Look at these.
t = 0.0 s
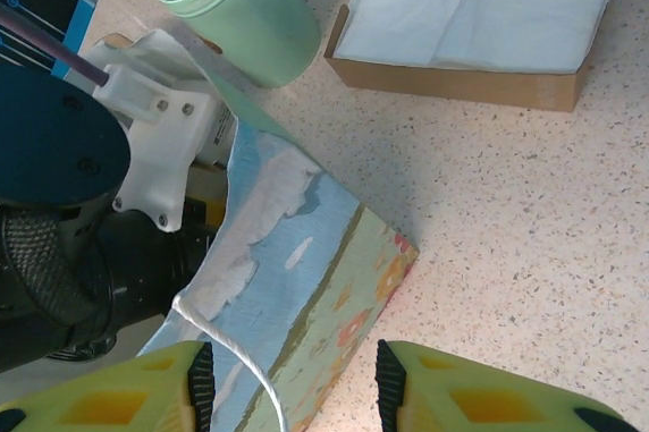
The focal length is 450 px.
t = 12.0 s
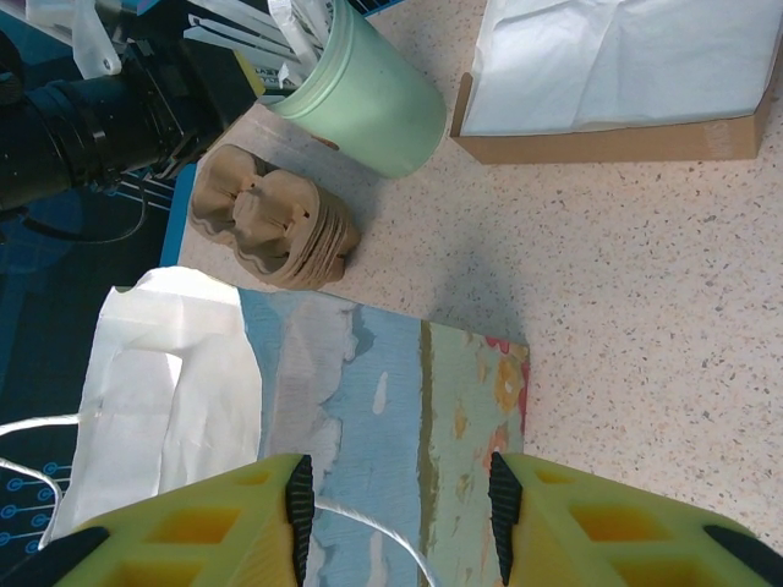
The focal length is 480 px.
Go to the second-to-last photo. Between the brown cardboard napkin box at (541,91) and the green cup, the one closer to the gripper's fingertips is the brown cardboard napkin box.
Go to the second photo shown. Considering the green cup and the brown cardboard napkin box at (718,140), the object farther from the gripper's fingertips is the green cup.
